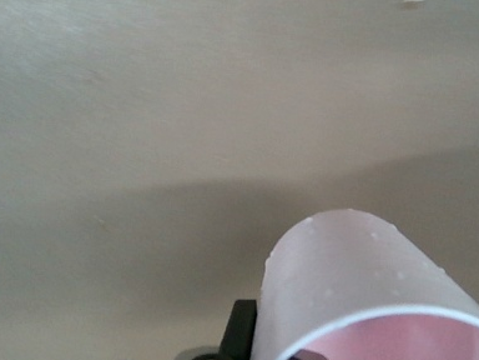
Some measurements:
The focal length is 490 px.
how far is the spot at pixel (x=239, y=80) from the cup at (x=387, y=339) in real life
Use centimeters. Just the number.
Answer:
13.2
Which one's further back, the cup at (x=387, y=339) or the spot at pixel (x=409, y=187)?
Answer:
spot at pixel (x=409, y=187)
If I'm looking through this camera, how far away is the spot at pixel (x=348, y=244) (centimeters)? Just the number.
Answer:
15.4
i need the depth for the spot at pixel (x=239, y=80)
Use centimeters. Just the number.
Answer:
23.1
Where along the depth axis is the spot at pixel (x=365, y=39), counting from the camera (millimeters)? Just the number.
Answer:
219
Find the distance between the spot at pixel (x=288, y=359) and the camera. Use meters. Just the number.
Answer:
0.125
